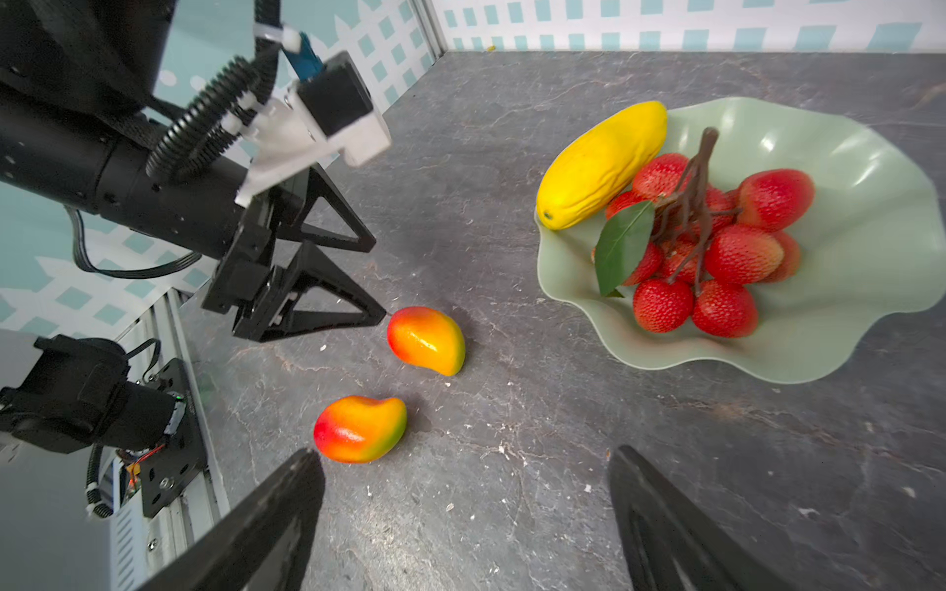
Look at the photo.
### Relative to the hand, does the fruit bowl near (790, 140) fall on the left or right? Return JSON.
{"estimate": "right"}

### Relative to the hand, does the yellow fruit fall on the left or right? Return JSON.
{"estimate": "right"}

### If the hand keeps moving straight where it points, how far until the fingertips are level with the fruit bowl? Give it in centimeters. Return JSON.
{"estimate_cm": 21.0}

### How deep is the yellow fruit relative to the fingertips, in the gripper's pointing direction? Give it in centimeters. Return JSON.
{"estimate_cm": 20.1}

